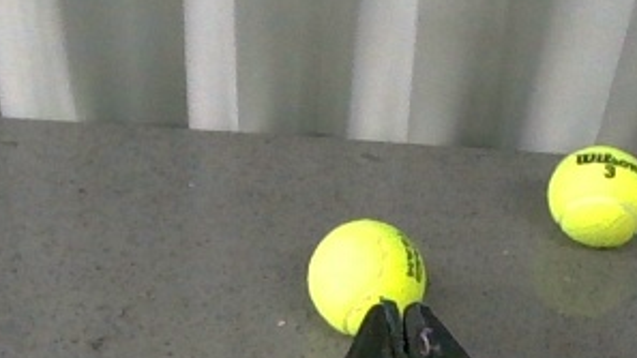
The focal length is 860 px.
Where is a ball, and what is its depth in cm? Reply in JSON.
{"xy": [601, 198], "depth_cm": 55.3}
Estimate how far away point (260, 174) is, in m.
0.64
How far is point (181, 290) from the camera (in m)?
0.52
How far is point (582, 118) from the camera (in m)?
0.68
